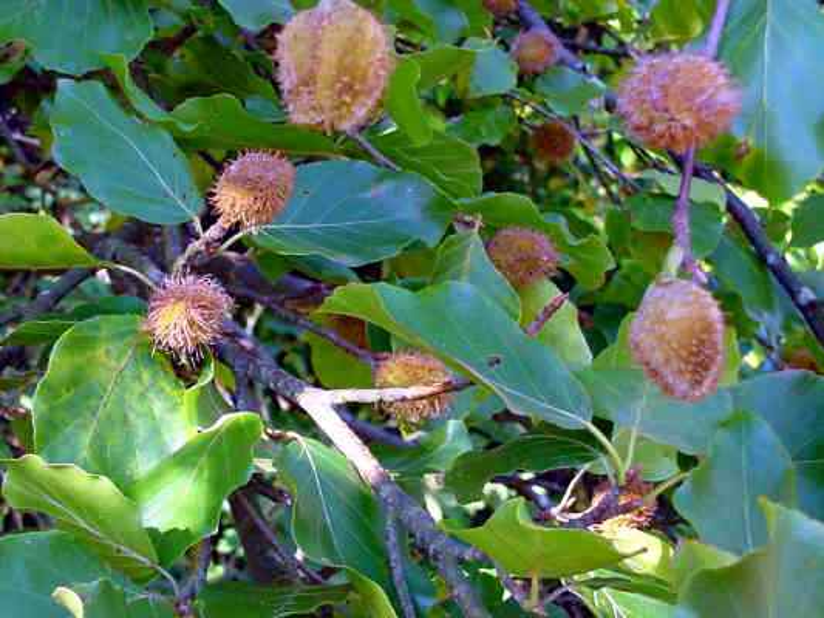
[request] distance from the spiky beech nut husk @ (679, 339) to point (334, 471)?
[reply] 98 mm.
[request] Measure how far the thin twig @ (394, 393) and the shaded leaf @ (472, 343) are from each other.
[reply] 21 mm.
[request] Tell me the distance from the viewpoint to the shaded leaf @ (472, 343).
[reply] 344 mm.
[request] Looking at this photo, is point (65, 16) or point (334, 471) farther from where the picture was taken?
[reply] Point (65, 16).
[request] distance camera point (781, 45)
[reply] 383 mm.
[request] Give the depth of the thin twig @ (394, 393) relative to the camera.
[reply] 346 mm.
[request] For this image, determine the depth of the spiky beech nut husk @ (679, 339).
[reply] 311 mm.
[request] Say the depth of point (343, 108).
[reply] 344 mm.
